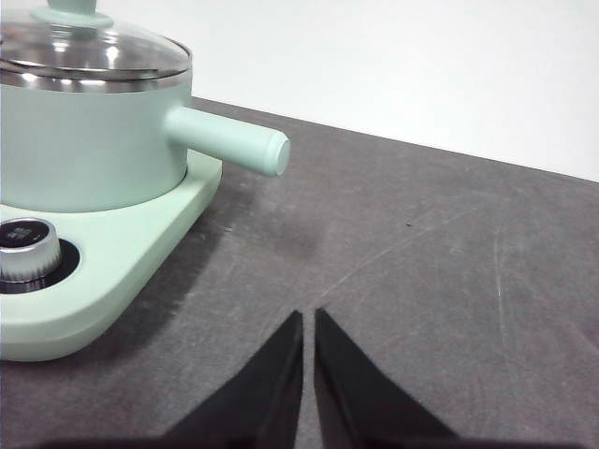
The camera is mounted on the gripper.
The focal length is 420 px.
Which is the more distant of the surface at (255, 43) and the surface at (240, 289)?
surface at (255, 43)

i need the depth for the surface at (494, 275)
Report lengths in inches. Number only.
15.9

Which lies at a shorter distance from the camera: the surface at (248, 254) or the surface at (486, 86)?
surface at (248, 254)

